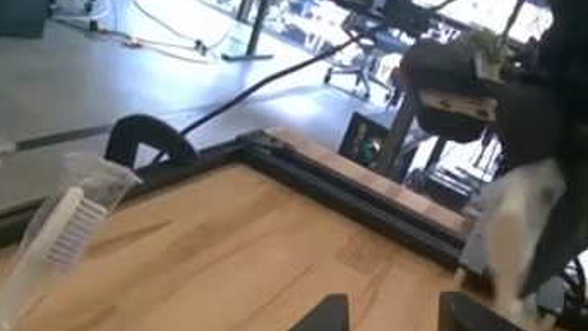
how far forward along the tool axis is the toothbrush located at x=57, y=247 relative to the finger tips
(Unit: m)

0.083 m

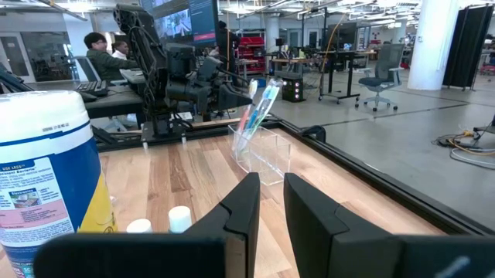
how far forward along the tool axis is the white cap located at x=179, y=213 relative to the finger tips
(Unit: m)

0.122 m

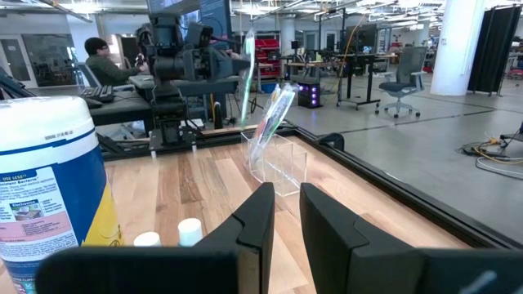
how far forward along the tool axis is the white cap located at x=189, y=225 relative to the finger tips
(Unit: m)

0.122 m

